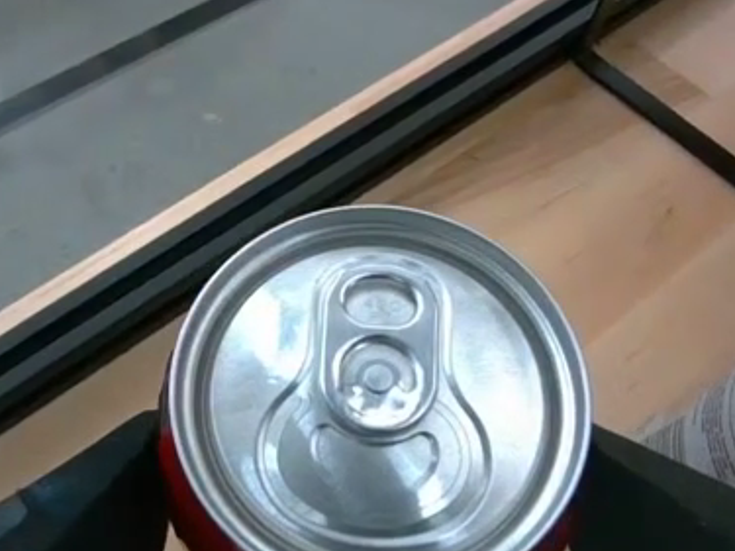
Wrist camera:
Which one, up or down in the camera frame, makes the tool point straight at the red can at [381, 404]?
up
